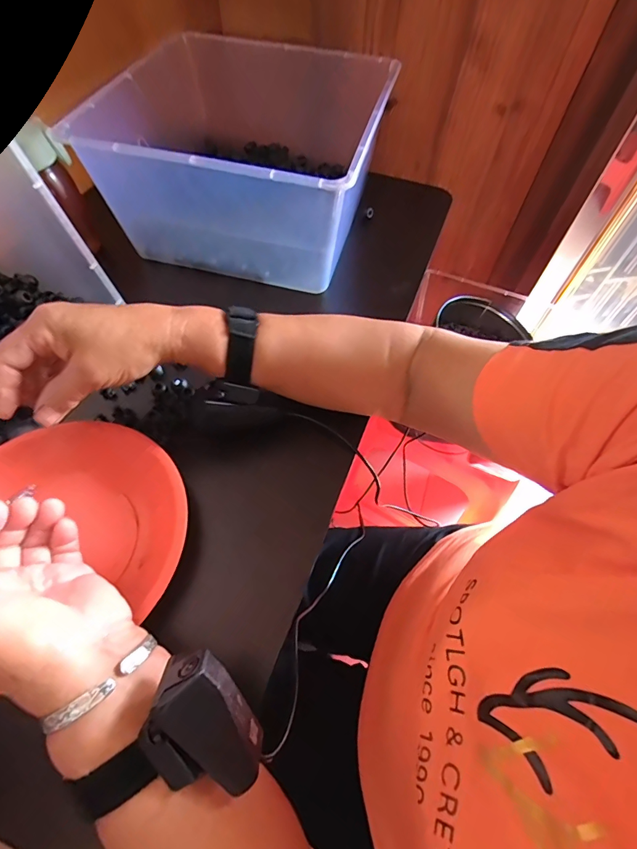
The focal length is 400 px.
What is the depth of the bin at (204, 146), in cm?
49.3
